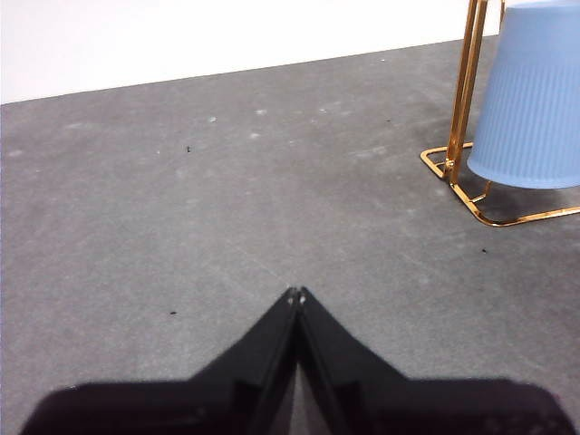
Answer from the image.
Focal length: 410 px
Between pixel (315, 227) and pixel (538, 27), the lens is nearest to pixel (538, 27).
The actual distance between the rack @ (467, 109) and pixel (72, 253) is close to 33.8 cm.
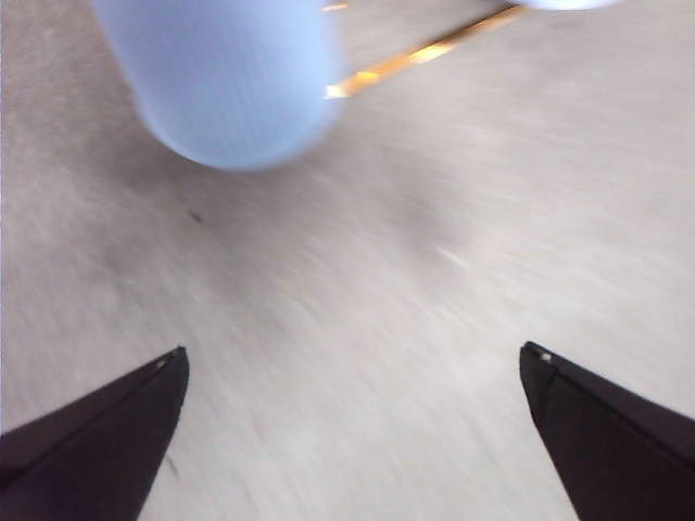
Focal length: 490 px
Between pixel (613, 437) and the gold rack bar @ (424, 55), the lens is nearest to pixel (613, 437).
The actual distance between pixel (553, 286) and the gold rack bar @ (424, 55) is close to 14.5 cm.
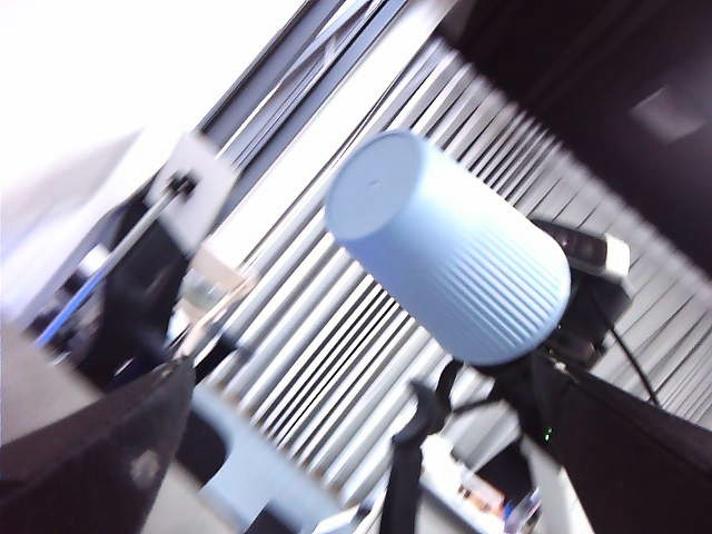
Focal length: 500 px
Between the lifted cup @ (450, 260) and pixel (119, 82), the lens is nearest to the lifted cup @ (450, 260).
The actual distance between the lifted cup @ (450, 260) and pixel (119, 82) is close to 96.9 cm.
